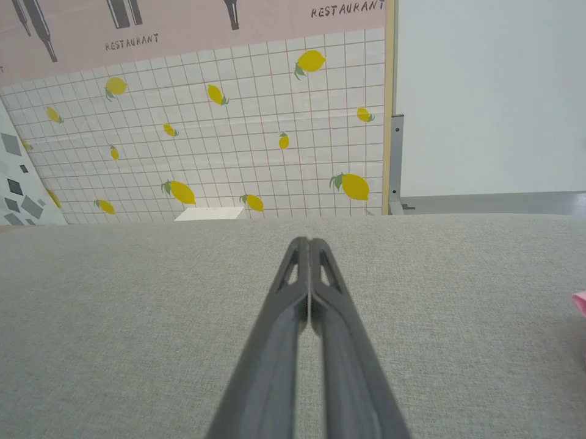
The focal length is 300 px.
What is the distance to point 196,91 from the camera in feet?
2.815

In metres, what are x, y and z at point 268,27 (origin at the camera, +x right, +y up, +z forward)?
(-0.060, 0.482, 0.746)

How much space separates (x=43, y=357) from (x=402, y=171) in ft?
3.399

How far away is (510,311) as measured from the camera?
24.7 centimetres

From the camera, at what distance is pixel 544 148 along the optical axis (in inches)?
36.28

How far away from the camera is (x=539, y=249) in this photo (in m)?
0.319

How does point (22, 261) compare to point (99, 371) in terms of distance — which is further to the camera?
point (22, 261)

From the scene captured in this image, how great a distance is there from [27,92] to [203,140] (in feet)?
2.011

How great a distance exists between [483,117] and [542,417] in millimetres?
968

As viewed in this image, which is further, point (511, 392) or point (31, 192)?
point (31, 192)

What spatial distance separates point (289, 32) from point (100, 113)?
0.644m

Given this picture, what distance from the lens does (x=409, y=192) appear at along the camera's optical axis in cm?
108.2

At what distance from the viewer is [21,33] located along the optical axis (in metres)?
0.863

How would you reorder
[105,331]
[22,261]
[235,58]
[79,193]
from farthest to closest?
[79,193] → [235,58] → [22,261] → [105,331]

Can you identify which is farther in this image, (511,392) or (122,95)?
(122,95)

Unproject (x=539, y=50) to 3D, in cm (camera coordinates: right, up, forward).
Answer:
(69.5, 47.5, 80.5)

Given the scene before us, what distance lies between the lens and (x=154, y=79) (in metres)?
0.860

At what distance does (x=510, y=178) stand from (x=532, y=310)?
3.082 feet

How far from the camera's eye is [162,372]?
23.7cm

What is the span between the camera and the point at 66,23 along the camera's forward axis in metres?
0.827

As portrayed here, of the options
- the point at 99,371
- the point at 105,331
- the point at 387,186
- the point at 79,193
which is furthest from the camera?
the point at 79,193

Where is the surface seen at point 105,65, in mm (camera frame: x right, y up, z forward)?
(-543, 447, 866)

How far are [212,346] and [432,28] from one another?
98.7 centimetres
